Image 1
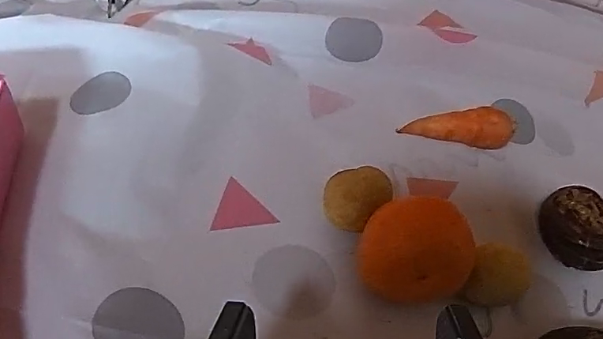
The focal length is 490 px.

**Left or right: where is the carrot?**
right

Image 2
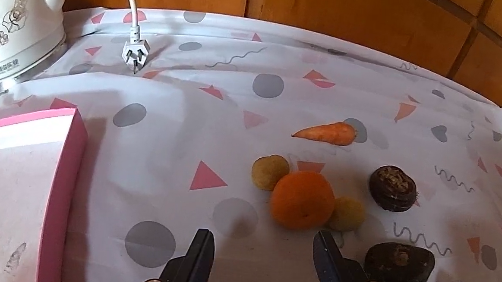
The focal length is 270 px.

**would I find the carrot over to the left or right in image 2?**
right

